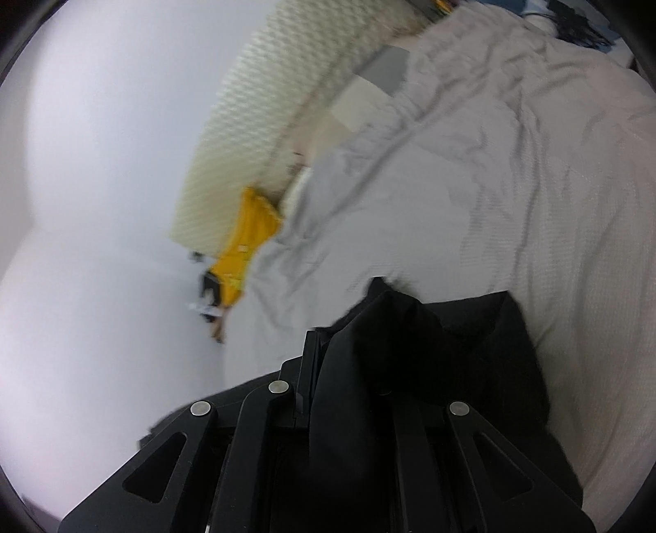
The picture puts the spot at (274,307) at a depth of 77 cm.
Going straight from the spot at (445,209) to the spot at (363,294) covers 21 cm.
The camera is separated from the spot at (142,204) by 118 cm.
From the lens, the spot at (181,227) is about 129 cm away.
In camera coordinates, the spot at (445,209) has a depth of 36 cm.
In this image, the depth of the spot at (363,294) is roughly 47 cm.
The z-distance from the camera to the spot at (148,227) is 132 cm.
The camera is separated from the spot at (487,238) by 28 cm.
